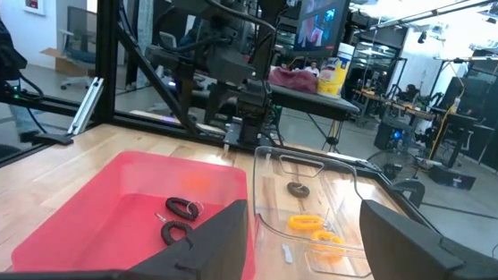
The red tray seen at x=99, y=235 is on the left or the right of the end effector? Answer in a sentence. Relative to the end effector, the red tray seen at x=99, y=235 falls on the left.
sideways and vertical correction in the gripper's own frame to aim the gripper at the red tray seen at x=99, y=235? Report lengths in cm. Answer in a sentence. It's 23.0 cm to the left and 14.9 cm down in the gripper's frame.
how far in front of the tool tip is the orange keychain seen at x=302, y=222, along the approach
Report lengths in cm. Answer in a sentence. The approach depth from the fingertips to the orange keychain seen at x=302, y=222 is about 33.0 cm.
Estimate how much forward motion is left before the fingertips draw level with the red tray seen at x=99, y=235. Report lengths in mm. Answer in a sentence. The fingertips would draw even with the red tray seen at x=99, y=235 after a forward move of 197 mm.
